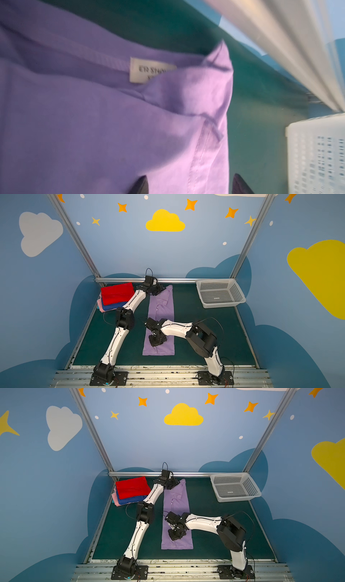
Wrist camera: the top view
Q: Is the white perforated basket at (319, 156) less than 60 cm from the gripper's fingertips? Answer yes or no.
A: Yes
